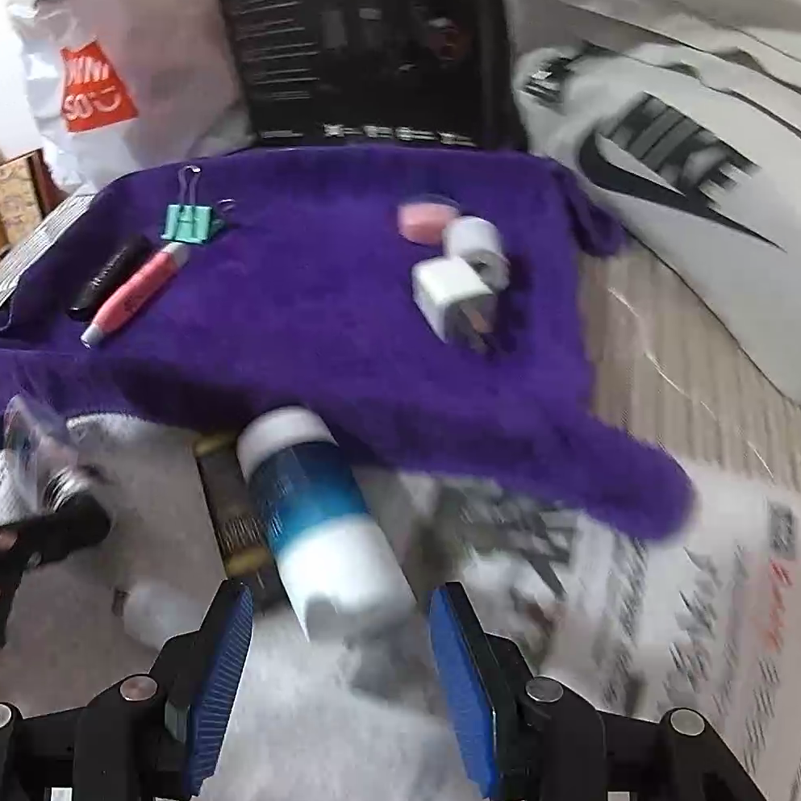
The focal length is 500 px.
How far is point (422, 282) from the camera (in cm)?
20.6
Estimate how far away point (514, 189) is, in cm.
24.8
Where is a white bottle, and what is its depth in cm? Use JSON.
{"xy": [337, 565], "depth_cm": 14.0}
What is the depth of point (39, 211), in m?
0.636
